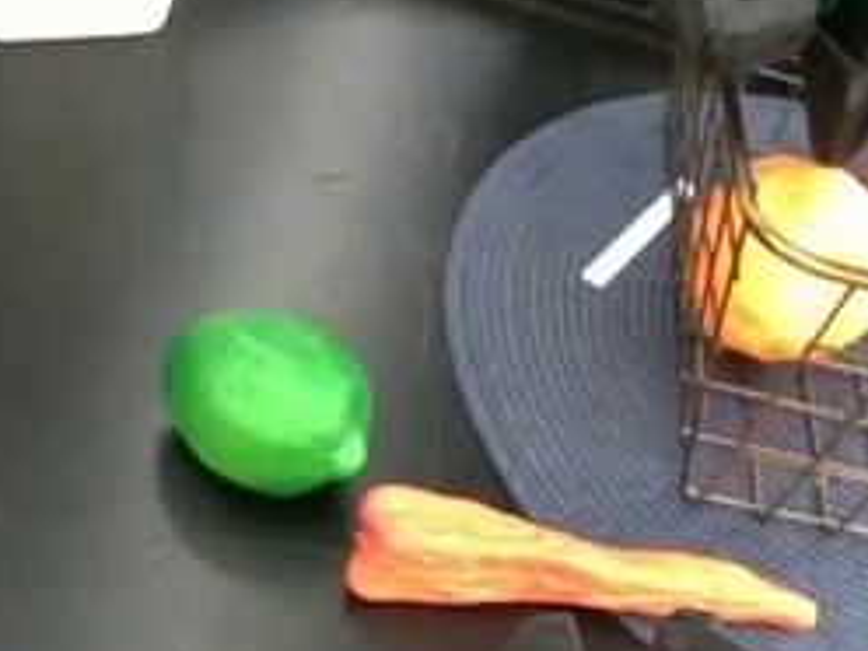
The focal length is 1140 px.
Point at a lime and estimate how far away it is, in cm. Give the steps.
Location: (267, 390)
Edges: (166, 404), (369, 404)
Size in the image = 369 − 166 = 203 px
True size ≈ 5.8 cm
Depth = focal length × true size / size in the image = 1140 × 5.8 / 203 = 32.6 cm
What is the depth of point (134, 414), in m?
0.346
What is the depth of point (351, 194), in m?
0.441
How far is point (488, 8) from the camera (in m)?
0.559
